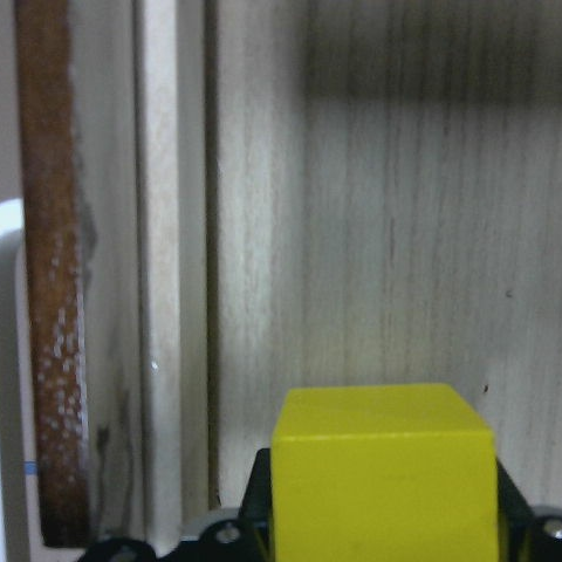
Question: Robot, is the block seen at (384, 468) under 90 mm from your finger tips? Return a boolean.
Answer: true

